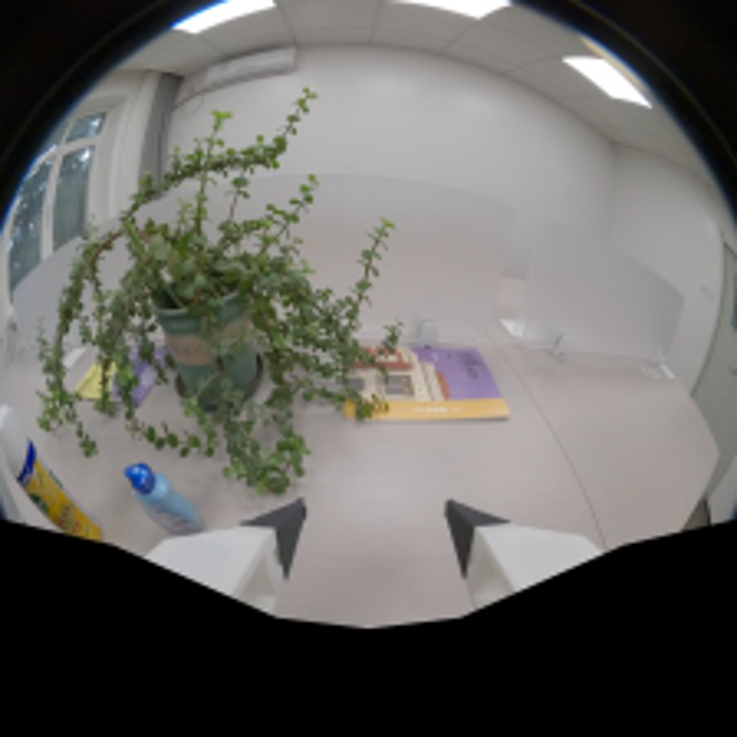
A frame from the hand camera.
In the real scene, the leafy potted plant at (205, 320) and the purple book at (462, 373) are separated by 40 cm, point to point.
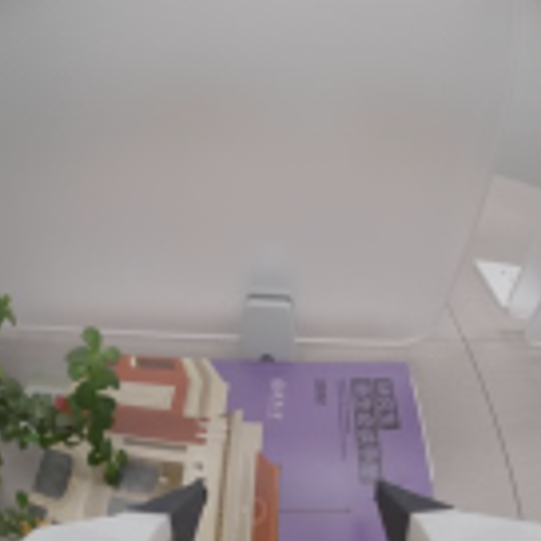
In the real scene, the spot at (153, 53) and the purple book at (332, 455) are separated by 25 cm, point to point.
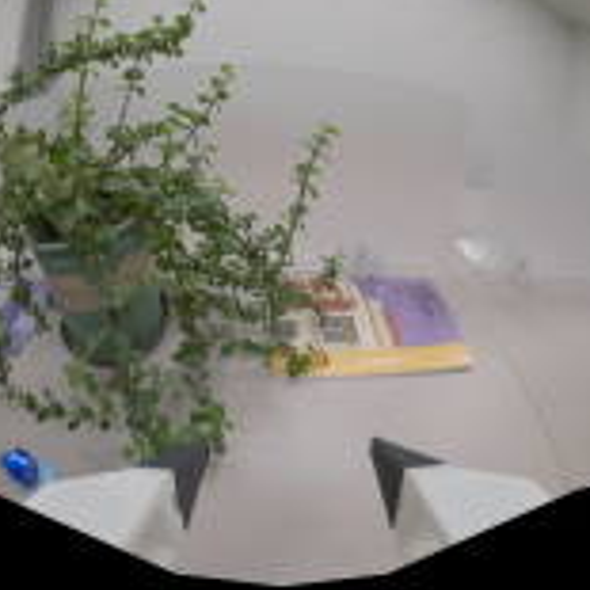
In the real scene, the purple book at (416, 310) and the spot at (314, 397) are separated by 21 cm, point to point.
